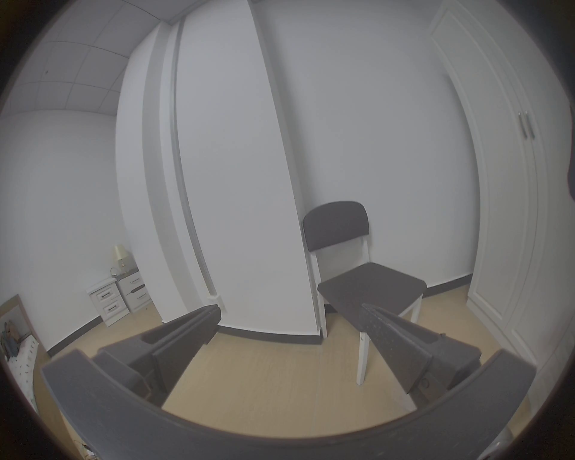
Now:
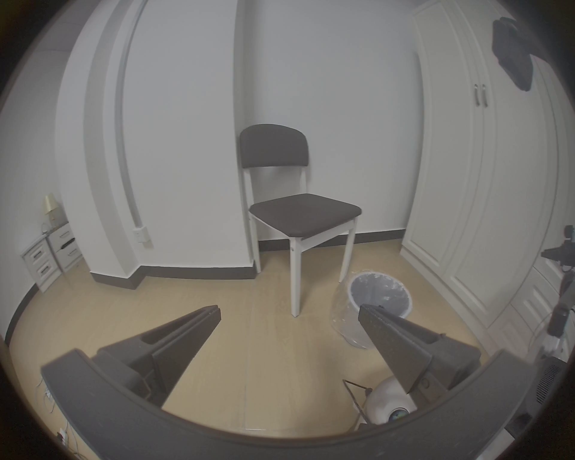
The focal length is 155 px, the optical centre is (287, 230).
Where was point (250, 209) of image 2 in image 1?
[317, 288]
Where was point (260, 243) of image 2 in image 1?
[326, 308]
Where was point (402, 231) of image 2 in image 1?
[468, 279]
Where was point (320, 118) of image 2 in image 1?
[375, 181]
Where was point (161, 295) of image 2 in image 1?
[232, 353]
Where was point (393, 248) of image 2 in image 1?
[459, 299]
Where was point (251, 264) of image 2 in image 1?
[318, 332]
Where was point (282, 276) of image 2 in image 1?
[348, 342]
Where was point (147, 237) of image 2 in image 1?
[221, 304]
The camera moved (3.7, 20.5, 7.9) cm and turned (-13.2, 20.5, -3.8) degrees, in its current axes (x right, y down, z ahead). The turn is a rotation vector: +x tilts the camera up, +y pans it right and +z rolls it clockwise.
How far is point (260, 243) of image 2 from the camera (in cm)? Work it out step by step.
Match in image 1: (326, 308)
Lens distortion: too large to triangulate
Depth by eye ≈ 109.0 cm
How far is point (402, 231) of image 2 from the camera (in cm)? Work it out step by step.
Match in image 1: (468, 279)
Lens distortion: too large to triangulate
Depth by eye ≈ 118.7 cm
